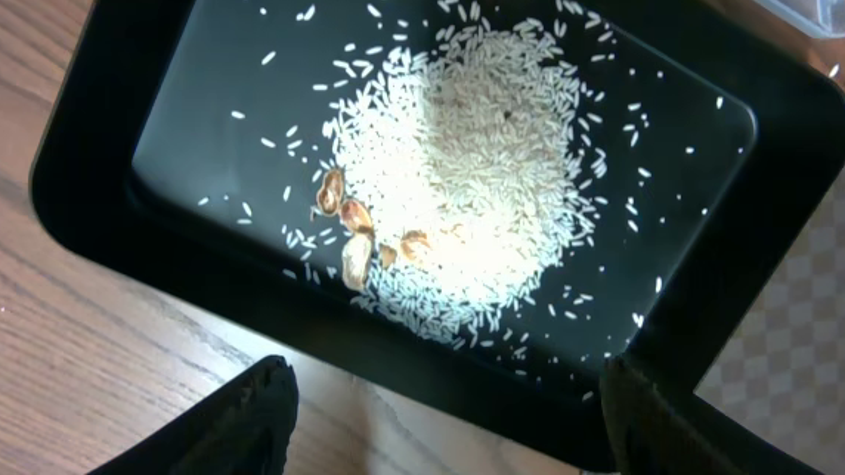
1. lateral/vertical alignment correction for the black tray located at (771, 142)
No need to be exact.
right: 147 mm, up: 5 mm
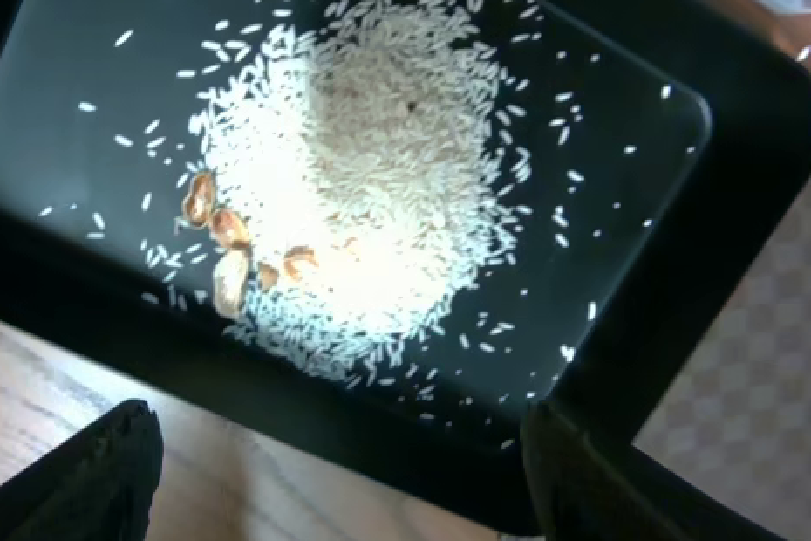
2. lateral/vertical alignment correction for the black tray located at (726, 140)
No need to be exact.
right: 148 mm, up: 8 mm
